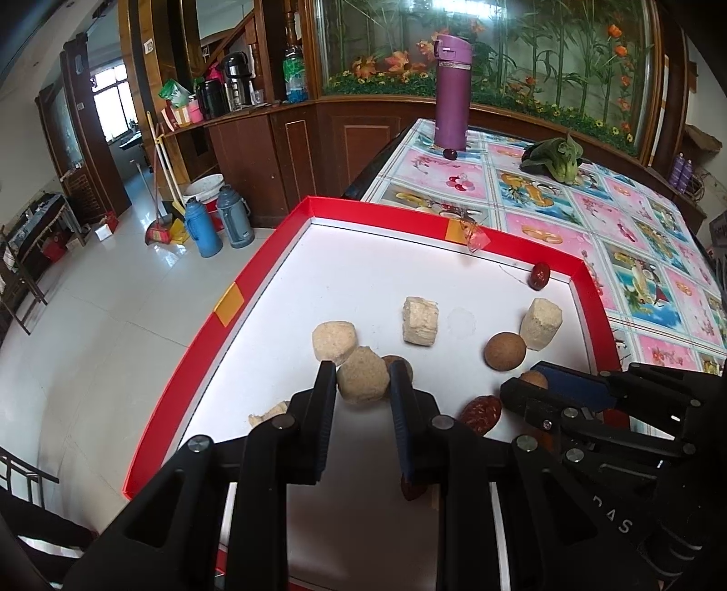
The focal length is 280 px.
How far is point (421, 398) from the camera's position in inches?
3.71

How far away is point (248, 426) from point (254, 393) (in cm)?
2.0

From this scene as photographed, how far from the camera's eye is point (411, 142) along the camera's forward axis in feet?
1.404

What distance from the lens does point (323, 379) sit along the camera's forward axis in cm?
10.4

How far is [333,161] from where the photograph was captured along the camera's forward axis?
135.7cm

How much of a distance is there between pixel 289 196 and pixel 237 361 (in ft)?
4.759

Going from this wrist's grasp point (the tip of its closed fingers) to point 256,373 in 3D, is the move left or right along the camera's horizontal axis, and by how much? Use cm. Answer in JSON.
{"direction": "left", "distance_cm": 6.1}

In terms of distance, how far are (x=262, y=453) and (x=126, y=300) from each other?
188.4 centimetres

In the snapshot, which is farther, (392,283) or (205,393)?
(392,283)

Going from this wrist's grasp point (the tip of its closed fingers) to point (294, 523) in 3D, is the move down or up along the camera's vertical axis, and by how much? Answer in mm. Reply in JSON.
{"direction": "down", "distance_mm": 72}

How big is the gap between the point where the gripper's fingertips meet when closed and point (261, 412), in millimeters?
60

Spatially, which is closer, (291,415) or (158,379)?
(291,415)

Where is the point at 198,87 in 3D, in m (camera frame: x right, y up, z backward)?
(-0.840, 1.105, -0.948)

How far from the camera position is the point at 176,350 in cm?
105.7

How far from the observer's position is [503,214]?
0.942 ft

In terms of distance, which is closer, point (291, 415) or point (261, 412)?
point (291, 415)

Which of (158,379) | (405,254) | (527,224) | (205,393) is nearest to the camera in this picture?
(205,393)

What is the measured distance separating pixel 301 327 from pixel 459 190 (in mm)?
274

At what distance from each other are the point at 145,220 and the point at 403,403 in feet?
9.489

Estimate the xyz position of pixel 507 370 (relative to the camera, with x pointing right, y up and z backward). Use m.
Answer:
(0.088, -0.043, -0.147)

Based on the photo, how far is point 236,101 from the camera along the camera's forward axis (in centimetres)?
118.8

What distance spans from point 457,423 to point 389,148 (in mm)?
444

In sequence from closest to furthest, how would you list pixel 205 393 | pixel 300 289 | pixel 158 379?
pixel 205 393 → pixel 300 289 → pixel 158 379

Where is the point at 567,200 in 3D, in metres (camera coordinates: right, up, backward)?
(0.317, 0.151, -0.321)

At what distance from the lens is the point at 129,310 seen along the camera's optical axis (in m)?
1.231

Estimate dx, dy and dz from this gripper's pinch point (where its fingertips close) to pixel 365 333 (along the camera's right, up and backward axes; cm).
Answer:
(0.4, 1.4, -4.2)

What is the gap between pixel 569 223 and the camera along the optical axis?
0.909 ft
